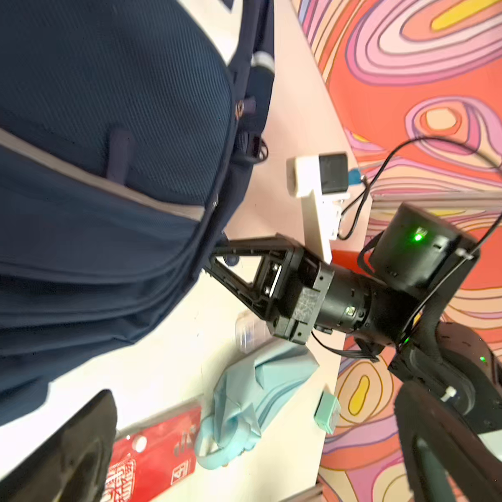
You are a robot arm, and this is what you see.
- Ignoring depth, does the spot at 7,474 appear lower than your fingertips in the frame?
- Yes.
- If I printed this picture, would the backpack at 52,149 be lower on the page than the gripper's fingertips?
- No.
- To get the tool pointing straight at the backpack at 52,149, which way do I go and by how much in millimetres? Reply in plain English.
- 87 mm to the left and 68 mm up, roughly.
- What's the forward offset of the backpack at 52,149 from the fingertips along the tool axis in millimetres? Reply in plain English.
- Roughly 70 mm.
